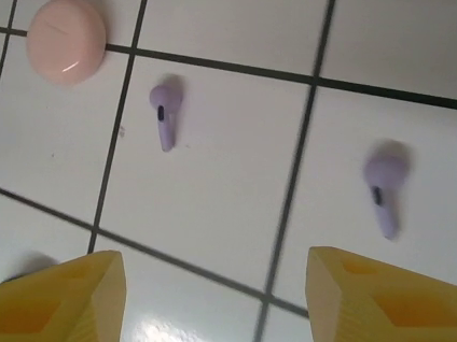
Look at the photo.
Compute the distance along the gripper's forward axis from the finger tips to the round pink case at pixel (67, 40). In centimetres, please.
15.5 cm
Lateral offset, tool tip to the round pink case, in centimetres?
Left 7.7 cm
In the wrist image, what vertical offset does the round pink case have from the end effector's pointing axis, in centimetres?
Up 0.6 cm
